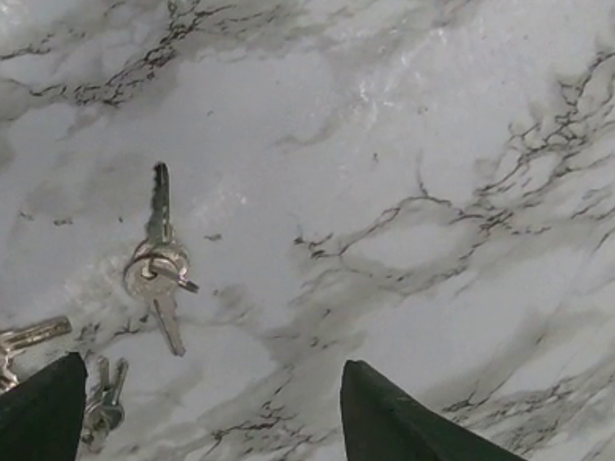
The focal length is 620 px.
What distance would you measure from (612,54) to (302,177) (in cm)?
13.1

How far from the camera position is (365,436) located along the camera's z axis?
12.1 centimetres

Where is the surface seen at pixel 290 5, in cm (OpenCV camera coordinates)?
(-0.6, -7.3, 21.2)

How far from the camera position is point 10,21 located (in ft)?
0.608

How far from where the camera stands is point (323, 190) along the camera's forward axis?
23.8cm

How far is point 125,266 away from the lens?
221 millimetres

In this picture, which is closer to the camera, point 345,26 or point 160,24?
point 160,24

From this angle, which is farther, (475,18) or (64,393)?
(475,18)

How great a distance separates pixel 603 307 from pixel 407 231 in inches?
4.60

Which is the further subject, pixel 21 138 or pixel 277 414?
pixel 277 414

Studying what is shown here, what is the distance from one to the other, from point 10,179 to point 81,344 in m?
0.067

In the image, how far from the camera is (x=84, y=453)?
0.784 feet

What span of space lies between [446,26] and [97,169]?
133 millimetres

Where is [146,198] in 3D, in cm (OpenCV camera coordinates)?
(-5.7, -1.1, 21.6)

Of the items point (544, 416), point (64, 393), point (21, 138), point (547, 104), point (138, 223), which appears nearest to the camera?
point (64, 393)

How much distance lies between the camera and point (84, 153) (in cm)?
20.4

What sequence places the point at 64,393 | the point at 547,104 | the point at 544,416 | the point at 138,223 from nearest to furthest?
the point at 64,393
the point at 138,223
the point at 547,104
the point at 544,416

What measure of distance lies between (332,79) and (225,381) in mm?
125

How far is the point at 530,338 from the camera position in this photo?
29.7 centimetres

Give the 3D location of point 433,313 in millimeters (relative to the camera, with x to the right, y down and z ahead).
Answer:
(54, 36, 274)

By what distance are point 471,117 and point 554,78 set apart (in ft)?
0.118

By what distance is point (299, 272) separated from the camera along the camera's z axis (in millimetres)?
245

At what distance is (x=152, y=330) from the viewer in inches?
9.14
